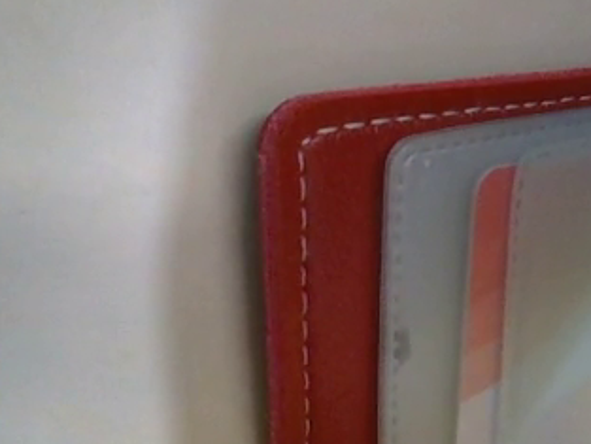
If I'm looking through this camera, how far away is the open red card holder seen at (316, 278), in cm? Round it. 7
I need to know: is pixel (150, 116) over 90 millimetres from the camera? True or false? false
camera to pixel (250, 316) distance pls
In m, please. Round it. 0.08
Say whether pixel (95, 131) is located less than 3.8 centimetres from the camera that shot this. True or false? false
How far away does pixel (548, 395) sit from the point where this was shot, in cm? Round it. 9
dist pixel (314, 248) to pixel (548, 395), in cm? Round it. 4
